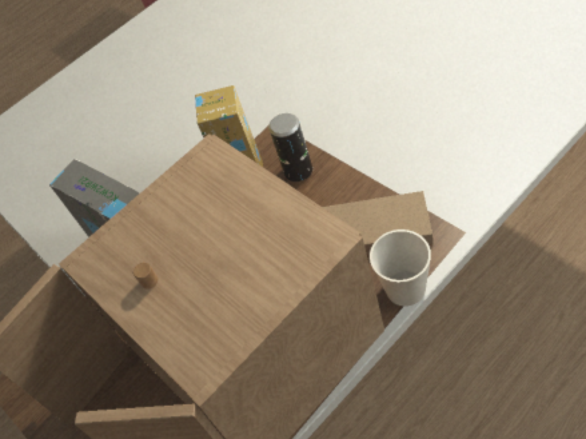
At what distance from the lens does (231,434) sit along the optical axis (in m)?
0.927

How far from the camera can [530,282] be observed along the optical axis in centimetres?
211.4

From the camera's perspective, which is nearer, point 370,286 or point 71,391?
point 370,286

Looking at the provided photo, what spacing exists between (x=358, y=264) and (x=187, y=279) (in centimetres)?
21.7

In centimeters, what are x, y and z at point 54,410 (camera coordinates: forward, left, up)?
(109.4, 34.5, -27.4)

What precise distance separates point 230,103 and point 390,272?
1.218ft

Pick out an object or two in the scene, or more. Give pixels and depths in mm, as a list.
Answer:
- cup [401, 264]: 1158 mm
- can [290, 147]: 1236 mm
- cylinder [146, 275]: 916 mm

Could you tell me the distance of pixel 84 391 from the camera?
3.729 ft

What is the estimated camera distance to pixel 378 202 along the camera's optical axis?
1222 mm

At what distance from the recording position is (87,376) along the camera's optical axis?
1128 mm

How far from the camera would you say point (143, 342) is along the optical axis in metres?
0.897

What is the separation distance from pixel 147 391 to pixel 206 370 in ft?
1.072

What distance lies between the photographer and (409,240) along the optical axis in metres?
1.111

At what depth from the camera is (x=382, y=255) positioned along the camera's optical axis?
1123 mm

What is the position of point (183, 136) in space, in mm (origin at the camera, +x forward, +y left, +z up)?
(1442, 216, 164)

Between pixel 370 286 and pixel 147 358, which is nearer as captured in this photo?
pixel 370 286

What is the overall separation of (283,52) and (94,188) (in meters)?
0.572
